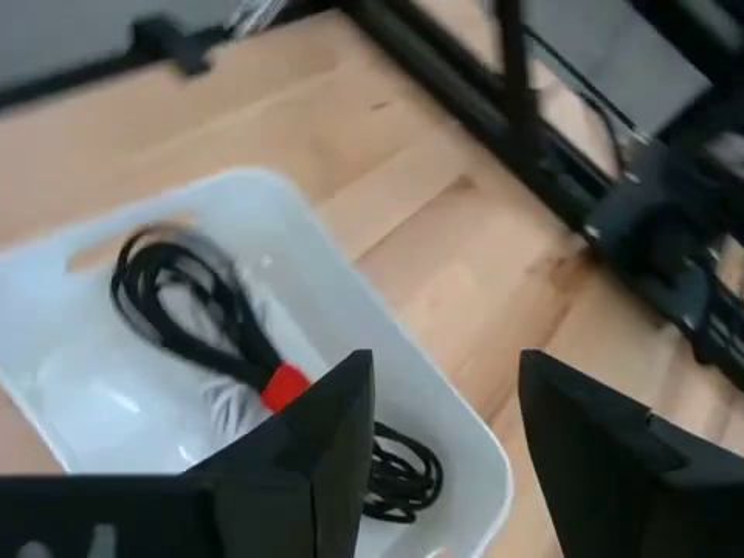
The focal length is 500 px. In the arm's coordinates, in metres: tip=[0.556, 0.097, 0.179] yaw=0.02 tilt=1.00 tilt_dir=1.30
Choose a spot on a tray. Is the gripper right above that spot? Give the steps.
Tray: pixel (5, 295)
Where the gripper would land: (277, 498)
Error right in the image ~ -0.145 m
Error up in the image ~ 0.080 m
Image right, in the arm's axes = (cos(yaw), sin(yaw)) = (cos(0.02), sin(0.02)) = (1.000, 0.020)
Image up, in the arm's axes = (-sin(yaw), cos(yaw)) = (-0.020, 1.000)
Move = error right * image right + error up * image up = -0.145 * (1.000, 0.020) + 0.080 * (-0.020, 1.000) = (-0.147, 0.077) m
New position = tip + move = (0.556, 0.097) + (-0.147, 0.077) = (0.409, 0.174) m
Distance to move = sqrt((-0.147)**2 + 0.077**2) = 0.166 m
Lined up (within 0.02 m)? 0.166 >= 0.02, so no
